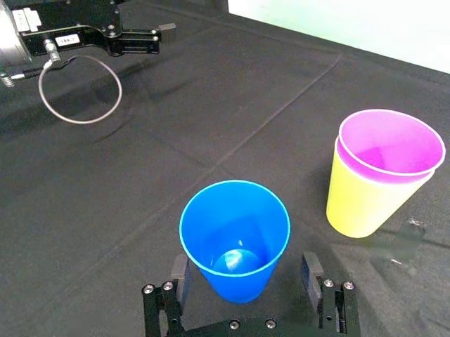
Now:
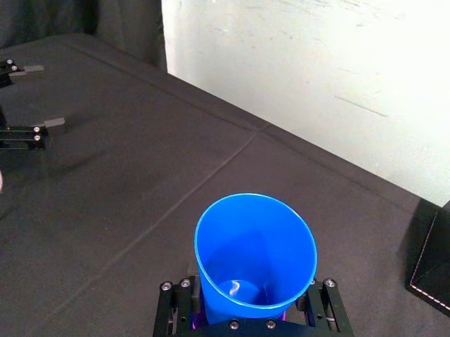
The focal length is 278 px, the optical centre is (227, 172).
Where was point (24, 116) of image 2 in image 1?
[116, 57]
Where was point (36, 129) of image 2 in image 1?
[154, 32]
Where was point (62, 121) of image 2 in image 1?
[174, 26]
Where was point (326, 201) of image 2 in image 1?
[431, 107]
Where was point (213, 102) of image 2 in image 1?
[290, 35]
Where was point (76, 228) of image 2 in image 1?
[185, 135]
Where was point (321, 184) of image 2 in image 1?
[422, 93]
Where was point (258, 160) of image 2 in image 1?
[348, 77]
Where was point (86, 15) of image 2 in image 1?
out of view
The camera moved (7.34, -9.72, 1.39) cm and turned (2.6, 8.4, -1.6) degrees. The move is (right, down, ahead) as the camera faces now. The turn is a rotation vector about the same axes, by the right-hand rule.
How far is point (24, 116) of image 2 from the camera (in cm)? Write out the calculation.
Match in image 1: (116, 57)
Lens distortion: small
With the camera's turn undone = (116, 57) rotated by (-2.6, -8.4, 1.6) degrees = (71, 60)
Disparity in y = 60 - 116 = -56 px
Pixels from centre = 60 - 172 = -112 px
Depth = (focal length * move down - pixels from centre * move ahead) / disparity = (278 * (-9.72) - (-112) * 1.39) / (-56) = (-2702.16 - (-155.68)) / (-56) = -2546.48 / (-56) = 45.5 cm
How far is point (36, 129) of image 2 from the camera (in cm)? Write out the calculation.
Match in image 1: (154, 32)
Lens distortion: small
With the camera's turn undone = (154, 32) rotated by (-2.6, -8.4, 1.6) degrees = (115, 38)
Disparity in y = 38 - 129 = -91 px
Pixels from centre = 38 - 172 = -134 px
Depth = (focal length * move down - pixels from centre * move ahead) / disparity = (278 * (-9.72) - (-134) * 1.39) / (-91) = (-2702.16 - (-186.26)) / (-91) = -2515.9 / (-91) = 27.6 cm
